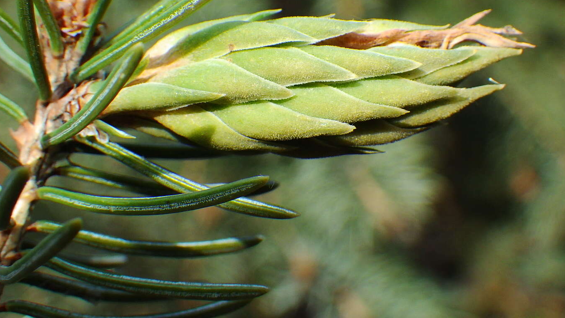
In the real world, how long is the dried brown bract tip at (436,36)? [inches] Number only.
0.5
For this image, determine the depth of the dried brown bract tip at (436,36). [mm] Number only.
41
